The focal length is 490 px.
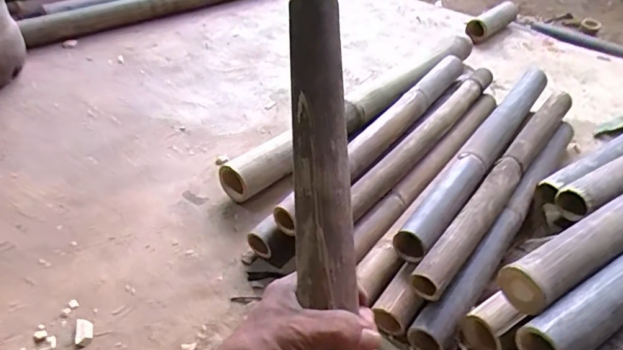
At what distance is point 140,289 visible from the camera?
76.1 centimetres

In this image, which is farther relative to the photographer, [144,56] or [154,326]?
[144,56]

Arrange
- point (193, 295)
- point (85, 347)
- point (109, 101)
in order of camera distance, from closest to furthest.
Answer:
1. point (85, 347)
2. point (193, 295)
3. point (109, 101)

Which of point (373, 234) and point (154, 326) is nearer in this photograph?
point (154, 326)

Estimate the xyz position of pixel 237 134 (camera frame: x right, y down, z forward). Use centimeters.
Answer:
(-16.0, -8.8, 107.4)

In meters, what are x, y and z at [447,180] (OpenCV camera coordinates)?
(0.226, 0.009, 0.821)

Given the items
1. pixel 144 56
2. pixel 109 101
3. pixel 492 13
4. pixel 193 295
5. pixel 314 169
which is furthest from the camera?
pixel 492 13

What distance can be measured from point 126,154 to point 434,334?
2.295ft

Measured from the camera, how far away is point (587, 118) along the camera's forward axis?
1.154 metres

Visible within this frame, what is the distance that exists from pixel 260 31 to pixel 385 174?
80.5 cm

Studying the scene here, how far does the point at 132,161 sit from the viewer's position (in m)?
1.002

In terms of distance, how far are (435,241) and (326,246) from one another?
374 mm

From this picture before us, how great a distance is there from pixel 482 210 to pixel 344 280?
44.6cm

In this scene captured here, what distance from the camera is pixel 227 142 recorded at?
1053 millimetres

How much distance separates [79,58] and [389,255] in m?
0.965

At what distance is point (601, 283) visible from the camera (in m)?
0.604

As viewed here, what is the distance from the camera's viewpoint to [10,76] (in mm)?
1213

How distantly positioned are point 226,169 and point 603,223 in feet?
1.926

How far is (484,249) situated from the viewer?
29.83 inches

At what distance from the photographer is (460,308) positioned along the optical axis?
673 millimetres

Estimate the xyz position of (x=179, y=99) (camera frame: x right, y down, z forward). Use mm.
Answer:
(-309, -176, 1158)

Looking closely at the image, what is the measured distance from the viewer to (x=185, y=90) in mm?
1193

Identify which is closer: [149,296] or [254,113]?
[149,296]
